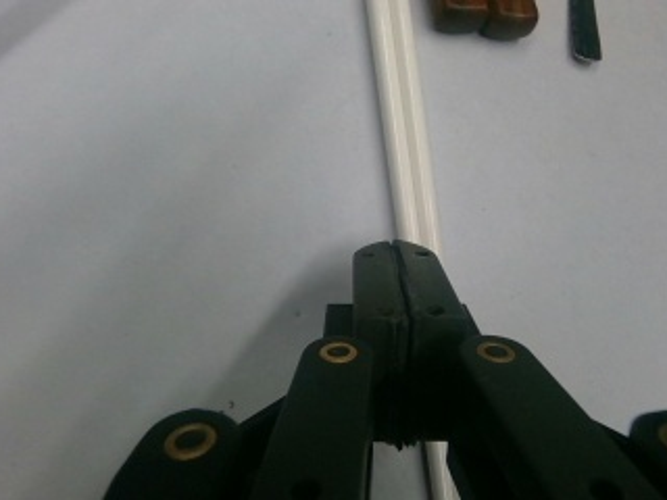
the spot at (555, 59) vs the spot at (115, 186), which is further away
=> the spot at (555, 59)
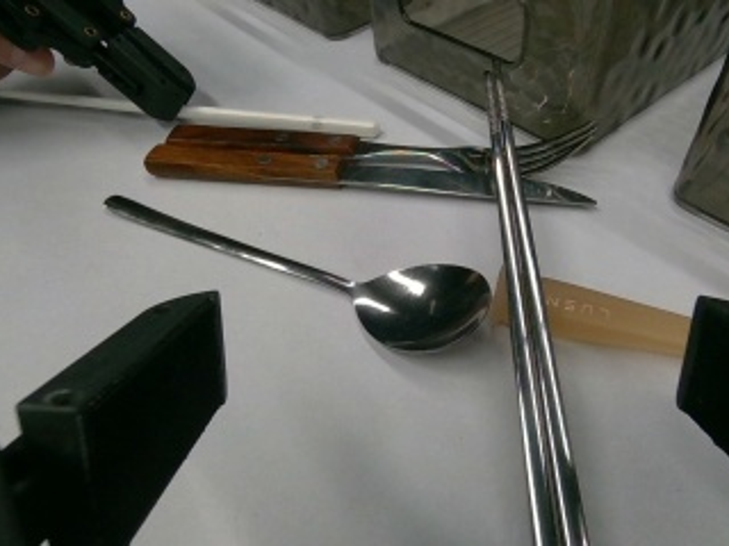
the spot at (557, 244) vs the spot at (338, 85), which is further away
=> the spot at (338, 85)
